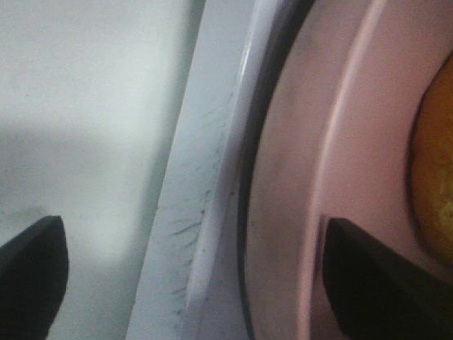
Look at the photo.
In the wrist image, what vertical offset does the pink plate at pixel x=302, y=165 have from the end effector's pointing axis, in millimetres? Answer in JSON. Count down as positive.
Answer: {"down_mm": -37}
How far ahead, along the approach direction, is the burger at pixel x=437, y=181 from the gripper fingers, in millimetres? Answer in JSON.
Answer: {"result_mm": 27}
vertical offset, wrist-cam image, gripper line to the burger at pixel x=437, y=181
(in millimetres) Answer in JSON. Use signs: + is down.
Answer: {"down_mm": -7}
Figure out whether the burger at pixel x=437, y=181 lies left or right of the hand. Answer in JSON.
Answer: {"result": "right"}
